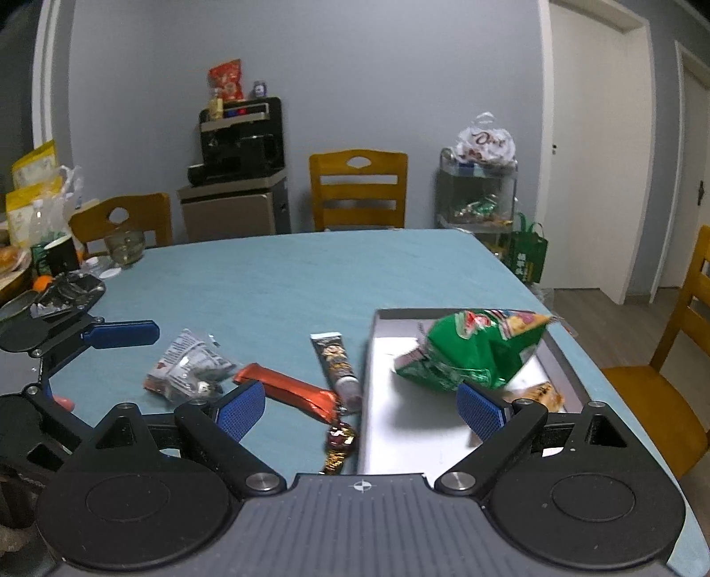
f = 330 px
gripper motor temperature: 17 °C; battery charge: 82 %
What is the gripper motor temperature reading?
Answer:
17 °C
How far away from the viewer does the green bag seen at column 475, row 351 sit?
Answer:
About 25.5 centimetres
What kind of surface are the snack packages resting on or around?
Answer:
They are on a table with a light blue top.
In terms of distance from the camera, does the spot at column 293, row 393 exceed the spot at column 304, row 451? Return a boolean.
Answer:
True
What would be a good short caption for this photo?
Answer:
Robot gripper over a table of snacks
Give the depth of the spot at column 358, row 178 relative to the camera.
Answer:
About 153.8 centimetres
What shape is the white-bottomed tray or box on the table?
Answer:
Rectangular
